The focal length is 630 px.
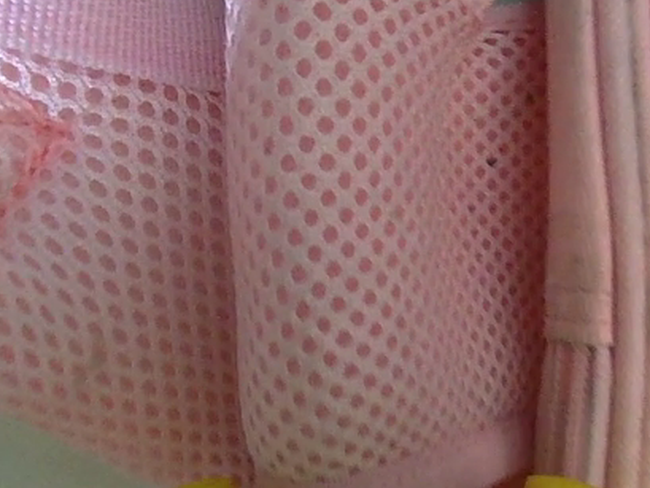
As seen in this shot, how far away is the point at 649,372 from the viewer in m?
0.090

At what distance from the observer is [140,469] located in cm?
10.0

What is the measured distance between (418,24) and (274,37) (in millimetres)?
20

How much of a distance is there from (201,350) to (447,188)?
0.047 m

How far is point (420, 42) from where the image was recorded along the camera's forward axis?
0.282ft

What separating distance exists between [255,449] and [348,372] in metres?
0.018

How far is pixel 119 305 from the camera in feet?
0.316

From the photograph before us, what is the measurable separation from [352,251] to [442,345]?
2.1 cm

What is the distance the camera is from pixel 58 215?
3.67 inches

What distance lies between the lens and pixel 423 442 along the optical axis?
0.291 ft

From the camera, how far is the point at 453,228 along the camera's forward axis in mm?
97

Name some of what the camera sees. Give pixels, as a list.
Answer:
- pink mesh strap (369, 215)

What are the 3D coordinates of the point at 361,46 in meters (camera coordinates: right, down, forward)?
(0.005, -0.025, 0.081)

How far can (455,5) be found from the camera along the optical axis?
0.089 m

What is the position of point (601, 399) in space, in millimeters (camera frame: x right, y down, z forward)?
(41, 23, 90)
